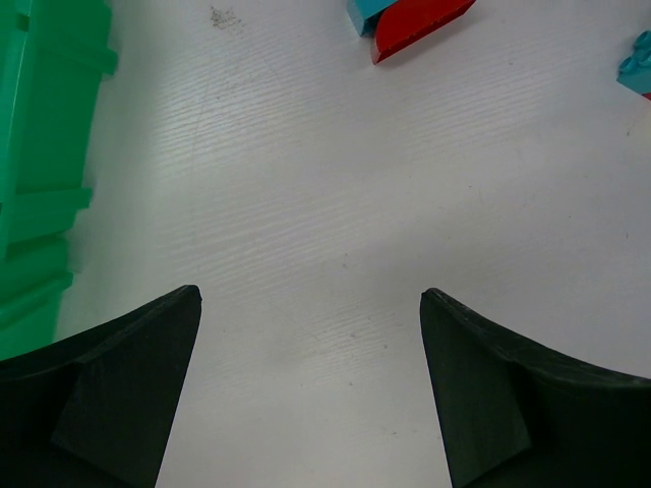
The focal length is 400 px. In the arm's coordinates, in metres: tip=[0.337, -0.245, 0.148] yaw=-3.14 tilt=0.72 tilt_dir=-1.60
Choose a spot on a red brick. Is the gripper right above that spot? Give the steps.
Red brick: pixel (417, 25)
Where the gripper would land: (309, 245)
Offset right in the image ≈ 0.060 m
Offset up in the image ≈ 0.128 m
Image right, in the arm's axes = (cos(yaw), sin(yaw)) = (cos(-3.14), sin(-3.14)) = (-1.000, -0.002)
Image up, in the arm's axes = (-sin(yaw), cos(yaw)) = (0.002, -1.000)
Move = offset right · image right + offset up · image up = 0.060 · (-1.000, -0.002) + 0.128 · (0.002, -1.000) = (-0.060, -0.128) m
New position = tip + move = (0.337, -0.245) + (-0.060, -0.128) = (0.277, -0.373) m
Distance to move = √((-0.060)² + (-0.128)²) = 0.141 m
Lined up (within 0.02 m)? 0.141 ≥ 0.02, so no
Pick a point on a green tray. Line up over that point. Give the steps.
Green tray: pixel (41, 153)
Where the gripper would land: (309, 245)
Offset right in the image ≈ -0.146 m
Offset up in the image ≈ 0.058 m
Image right, in the arm's axes = (cos(yaw), sin(yaw)) = (cos(-3.14), sin(-3.14)) = (-1.000, -0.002)
Image up, in the arm's axes = (-sin(yaw), cos(yaw)) = (0.002, -1.000)
Move = offset right · image right + offset up · image up = -0.146 · (-1.000, -0.002) + 0.058 · (0.002, -1.000) = (0.146, -0.058) m
New position = tip + move = (0.337, -0.245) + (0.146, -0.058) = (0.483, -0.303) m
Distance to move = √(0.146² + (-0.058)²) = 0.157 m
Lined up to begin with (within 0.02 m)? 0.157 ≥ 0.02, so no
